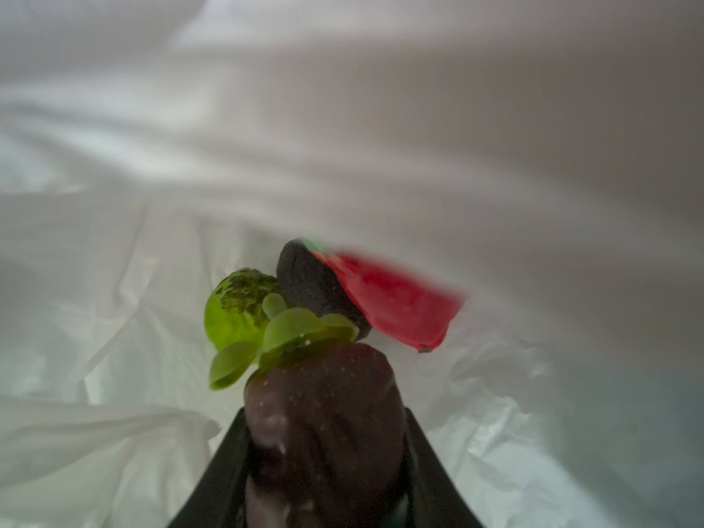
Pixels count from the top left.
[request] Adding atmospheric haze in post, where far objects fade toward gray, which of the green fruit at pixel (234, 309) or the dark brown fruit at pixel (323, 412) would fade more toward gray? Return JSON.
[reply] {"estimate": "the green fruit"}
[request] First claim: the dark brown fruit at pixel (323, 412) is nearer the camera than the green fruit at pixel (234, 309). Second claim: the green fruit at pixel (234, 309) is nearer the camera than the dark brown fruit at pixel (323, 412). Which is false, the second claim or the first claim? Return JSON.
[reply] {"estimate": "the second claim"}
